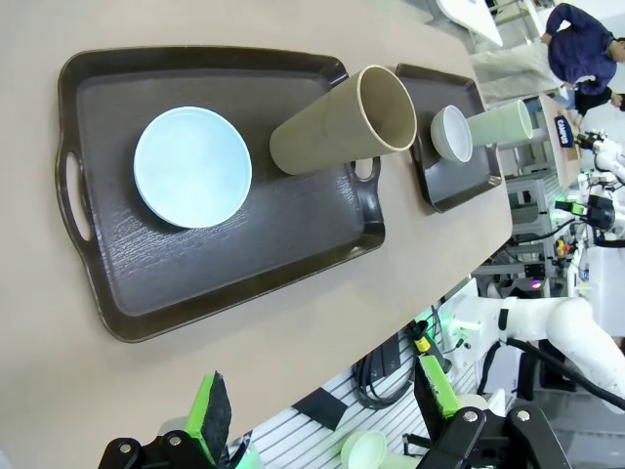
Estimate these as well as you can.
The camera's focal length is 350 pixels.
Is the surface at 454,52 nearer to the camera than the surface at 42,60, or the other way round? surface at 42,60
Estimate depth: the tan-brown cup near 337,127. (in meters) 0.332
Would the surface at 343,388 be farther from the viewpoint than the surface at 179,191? yes
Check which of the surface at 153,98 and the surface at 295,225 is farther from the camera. surface at 295,225
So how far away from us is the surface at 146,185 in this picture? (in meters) 0.308
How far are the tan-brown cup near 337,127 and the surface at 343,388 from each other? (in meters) 0.579
